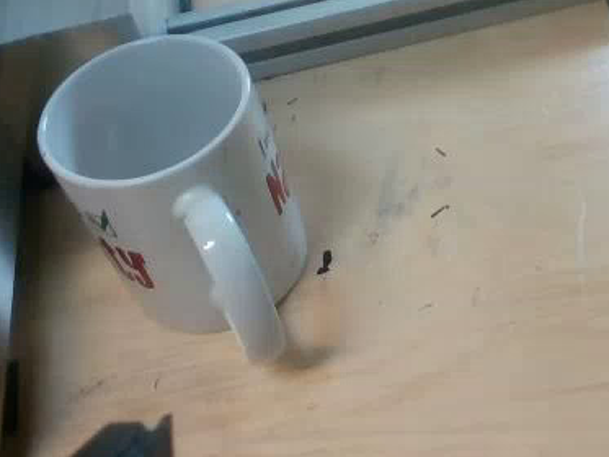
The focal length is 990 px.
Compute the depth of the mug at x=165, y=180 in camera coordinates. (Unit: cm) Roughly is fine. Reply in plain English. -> The mug at x=165, y=180 lies at roughly 35 centimetres from the camera.
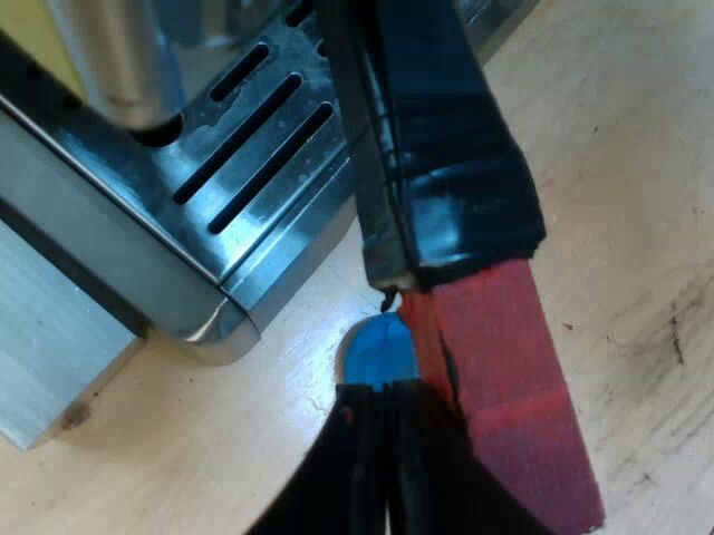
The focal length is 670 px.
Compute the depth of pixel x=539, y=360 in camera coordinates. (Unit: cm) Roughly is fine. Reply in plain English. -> Pixel x=539, y=360 lies at roughly 11 centimetres from the camera.
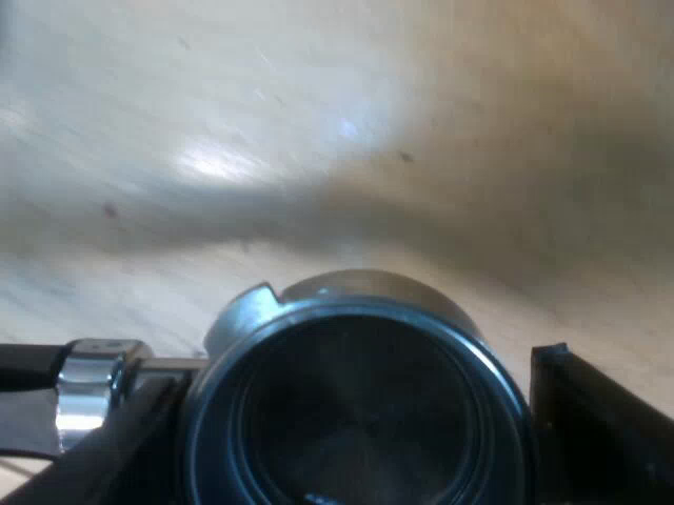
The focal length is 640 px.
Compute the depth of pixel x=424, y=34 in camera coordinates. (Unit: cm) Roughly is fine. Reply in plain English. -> Pixel x=424, y=34 lies at roughly 19 centimetres from the camera.
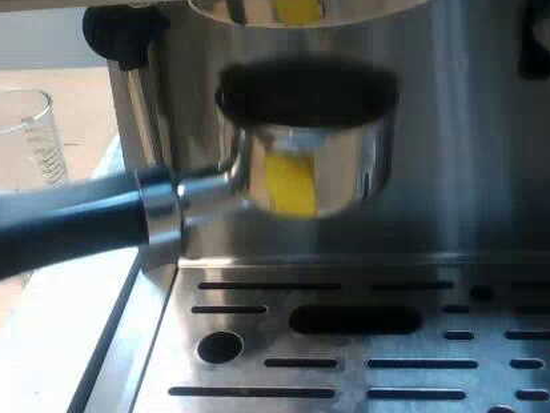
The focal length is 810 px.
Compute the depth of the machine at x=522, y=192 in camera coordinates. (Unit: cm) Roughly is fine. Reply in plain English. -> The machine at x=522, y=192 lies at roughly 35 centimetres from the camera.
